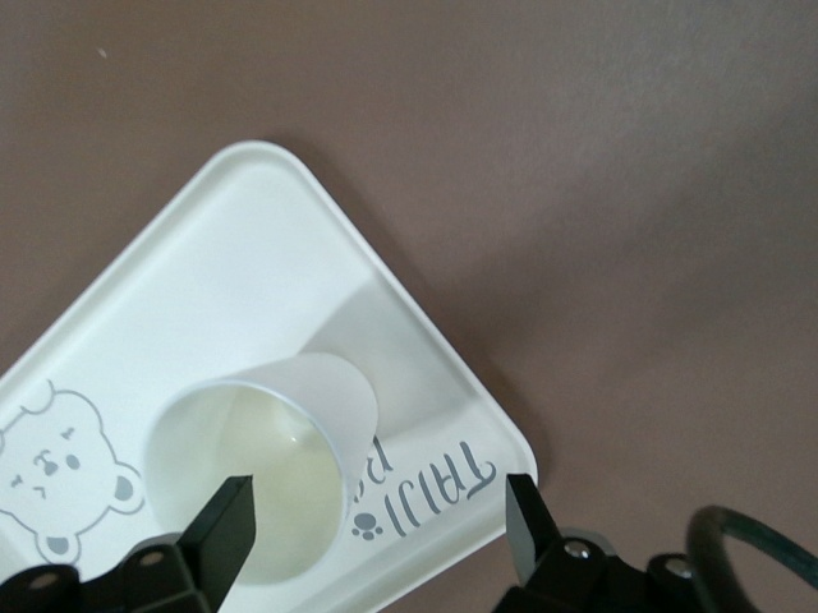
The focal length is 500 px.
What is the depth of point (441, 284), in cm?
23.0
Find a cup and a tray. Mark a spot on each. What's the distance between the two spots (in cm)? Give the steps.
Cup: at (290, 422), depth ≈ 24.7 cm
Tray: at (251, 271), depth ≈ 24.2 cm
Difference across the image ≈ 7.7 cm
Depth difference = 24.7 - 24.2 = 0.5 cm
Straight-line distance = √(difference across the image² + depth difference²) = √(7.7² + 0.5²) = 7.7 cm
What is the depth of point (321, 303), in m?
0.238
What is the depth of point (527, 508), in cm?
12.8
